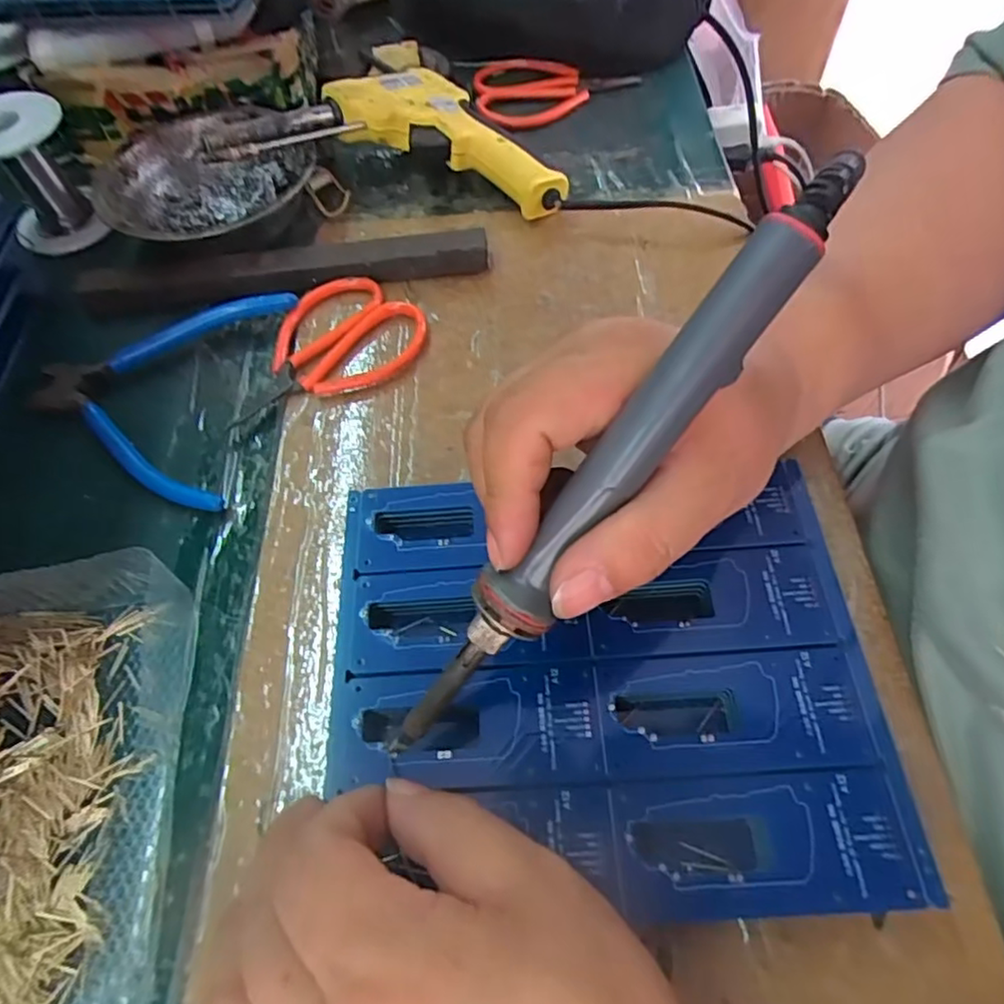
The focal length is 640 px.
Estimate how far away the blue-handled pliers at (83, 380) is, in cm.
33.1
